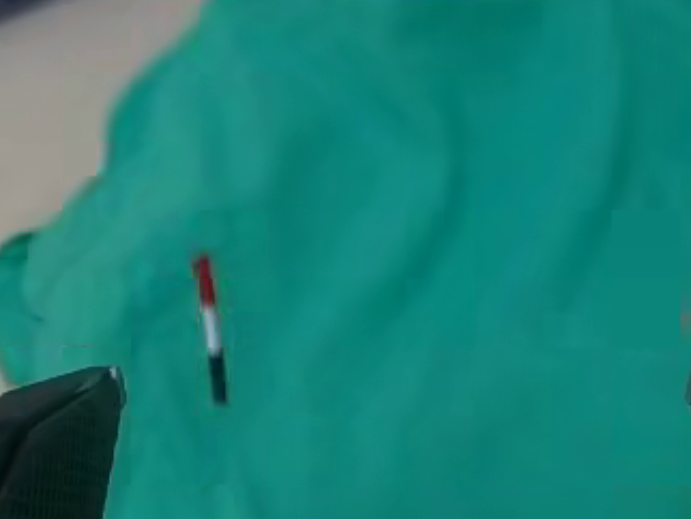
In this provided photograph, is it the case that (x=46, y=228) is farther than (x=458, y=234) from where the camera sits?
Yes

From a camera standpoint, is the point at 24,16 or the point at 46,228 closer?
the point at 46,228

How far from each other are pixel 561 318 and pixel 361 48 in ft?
0.297

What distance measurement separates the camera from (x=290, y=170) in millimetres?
214

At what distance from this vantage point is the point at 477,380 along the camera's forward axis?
0.177 meters

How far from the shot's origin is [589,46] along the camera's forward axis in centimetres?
22.3

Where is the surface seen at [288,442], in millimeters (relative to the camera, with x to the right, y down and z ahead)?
(-12, 38, 176)

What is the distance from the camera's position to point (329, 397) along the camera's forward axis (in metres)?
0.182

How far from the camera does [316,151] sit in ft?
0.712

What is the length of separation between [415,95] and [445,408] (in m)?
0.087

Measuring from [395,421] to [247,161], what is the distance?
79 millimetres

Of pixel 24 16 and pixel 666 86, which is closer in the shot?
pixel 666 86

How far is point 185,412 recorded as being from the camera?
0.188 meters

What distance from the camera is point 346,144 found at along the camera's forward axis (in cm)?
21.9

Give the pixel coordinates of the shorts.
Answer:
[509,228]

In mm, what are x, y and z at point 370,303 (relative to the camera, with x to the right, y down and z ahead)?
(6, 10, 196)

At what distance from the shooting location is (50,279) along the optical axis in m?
0.242

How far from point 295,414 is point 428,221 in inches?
2.27
